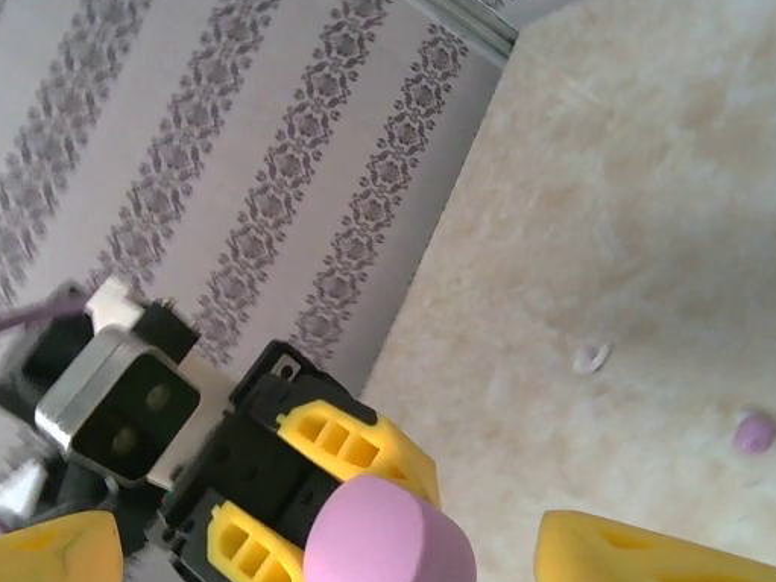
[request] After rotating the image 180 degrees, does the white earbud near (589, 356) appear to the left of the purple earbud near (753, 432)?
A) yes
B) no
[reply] B)
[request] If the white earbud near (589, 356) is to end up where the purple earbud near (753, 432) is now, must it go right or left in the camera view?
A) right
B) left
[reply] A)
